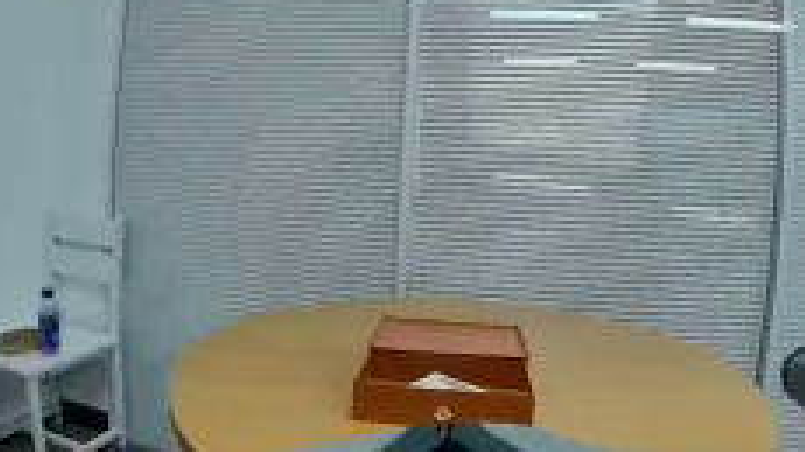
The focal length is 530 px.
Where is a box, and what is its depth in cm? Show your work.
Pixel: (428, 373)
Endpoints: (363, 368), (530, 381)
Size in pixels = √((530 - 363)² + (381 - 368)²) = 168 px
Real size ≈ 26.2 cm
Distance = focal length · real size / size in pixels = 530 · 26.2 / 168 = 82.7 cm
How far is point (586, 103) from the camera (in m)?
1.514
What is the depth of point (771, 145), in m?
1.433
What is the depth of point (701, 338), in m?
1.459
